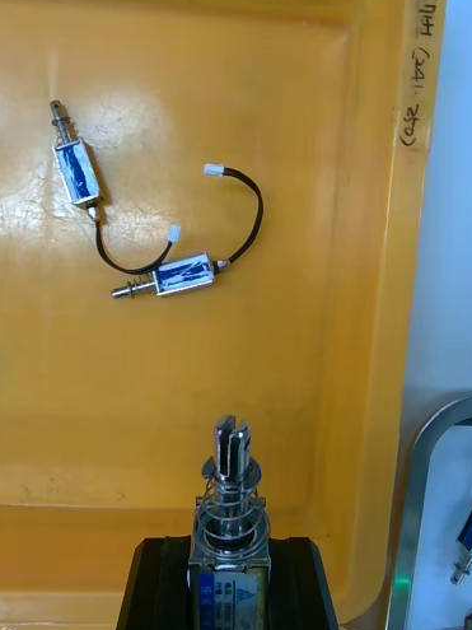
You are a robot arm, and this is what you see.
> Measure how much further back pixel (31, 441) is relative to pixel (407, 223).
0.067 meters.
